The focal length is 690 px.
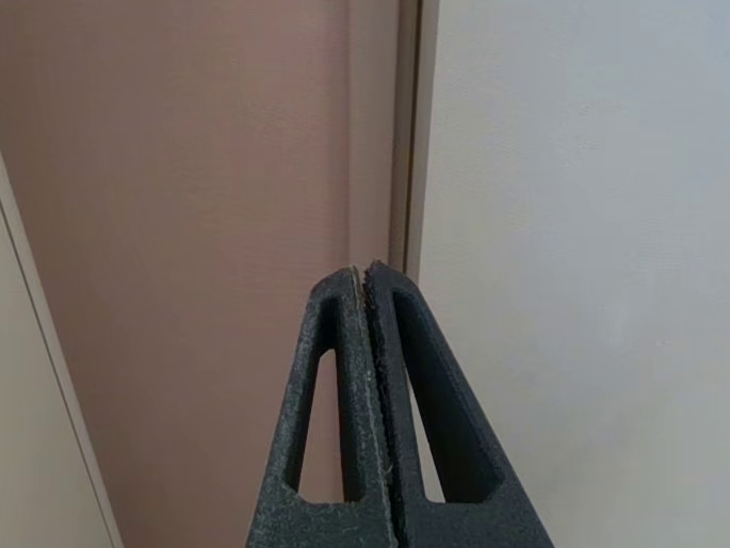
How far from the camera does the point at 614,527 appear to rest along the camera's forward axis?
2.544ft

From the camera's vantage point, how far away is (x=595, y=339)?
61.6 centimetres

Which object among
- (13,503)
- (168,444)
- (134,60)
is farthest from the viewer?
(168,444)

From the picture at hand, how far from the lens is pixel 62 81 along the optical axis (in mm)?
532

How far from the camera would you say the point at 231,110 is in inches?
21.97

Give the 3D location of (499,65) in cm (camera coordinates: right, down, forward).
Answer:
(8.5, -13.3, 46.7)

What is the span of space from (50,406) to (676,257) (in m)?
0.509

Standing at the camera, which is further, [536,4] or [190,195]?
[190,195]

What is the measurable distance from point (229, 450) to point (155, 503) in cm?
13.0

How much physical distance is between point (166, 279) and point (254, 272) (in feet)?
0.269

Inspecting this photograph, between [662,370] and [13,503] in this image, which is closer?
[13,503]

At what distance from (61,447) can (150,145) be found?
256 millimetres

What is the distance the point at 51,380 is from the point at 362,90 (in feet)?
1.099

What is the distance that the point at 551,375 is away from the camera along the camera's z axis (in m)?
0.634

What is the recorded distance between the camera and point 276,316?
0.664 metres

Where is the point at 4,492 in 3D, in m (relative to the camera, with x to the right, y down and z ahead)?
(-0.228, 0.138, 0.413)

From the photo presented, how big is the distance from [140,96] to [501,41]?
0.909 feet

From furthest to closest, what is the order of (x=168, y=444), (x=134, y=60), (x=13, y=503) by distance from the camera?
(x=168, y=444)
(x=134, y=60)
(x=13, y=503)

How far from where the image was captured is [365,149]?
57.1cm

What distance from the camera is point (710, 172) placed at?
1.764ft

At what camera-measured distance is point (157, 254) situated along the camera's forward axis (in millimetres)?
619

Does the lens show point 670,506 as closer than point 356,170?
No

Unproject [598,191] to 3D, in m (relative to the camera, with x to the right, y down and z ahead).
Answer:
(0.169, -0.060, 0.533)
